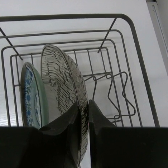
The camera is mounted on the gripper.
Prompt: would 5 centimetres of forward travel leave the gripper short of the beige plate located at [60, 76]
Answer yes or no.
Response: no

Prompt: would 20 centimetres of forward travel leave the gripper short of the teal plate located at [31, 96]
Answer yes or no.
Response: no

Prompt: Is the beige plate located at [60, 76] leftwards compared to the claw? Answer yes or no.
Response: yes

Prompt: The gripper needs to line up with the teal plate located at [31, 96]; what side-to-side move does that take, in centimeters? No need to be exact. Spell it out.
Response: left by ten centimetres

